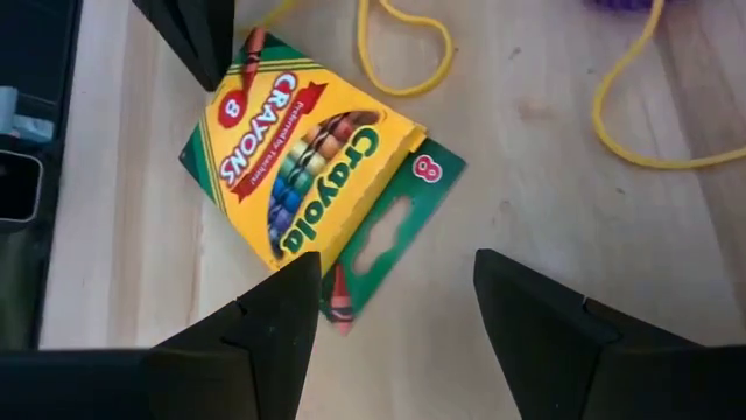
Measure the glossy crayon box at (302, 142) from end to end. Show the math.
True span ≈ 6.7 cm
Opposite edges: (245, 238), (341, 79)
Span in pixels = √((341 − 245)² + (238 − 79)²) = 186 px
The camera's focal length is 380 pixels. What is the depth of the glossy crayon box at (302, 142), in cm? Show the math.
Depth = focal length × true span ÷ span in pixels = 380 × 6.7 ÷ 186 = 13.7 cm
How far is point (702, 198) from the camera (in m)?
0.088
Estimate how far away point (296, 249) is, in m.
0.128
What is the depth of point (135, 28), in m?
0.230
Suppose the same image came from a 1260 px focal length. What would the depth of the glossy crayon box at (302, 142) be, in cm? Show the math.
Depth = focal length × true span ÷ span in pixels = 1260 × 6.7 ÷ 186 = 45.4 cm
